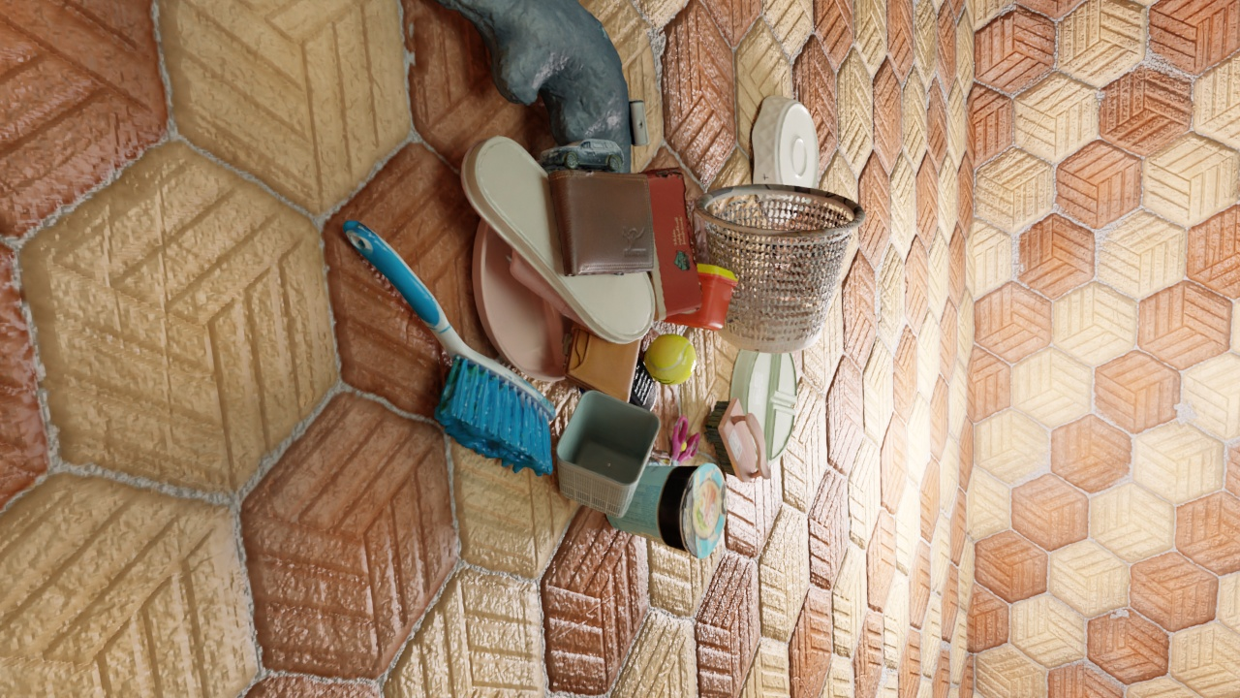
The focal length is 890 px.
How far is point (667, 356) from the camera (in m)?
1.09
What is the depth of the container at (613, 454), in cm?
95.6
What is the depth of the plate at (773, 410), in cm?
142.7
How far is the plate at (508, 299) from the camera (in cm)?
93.2
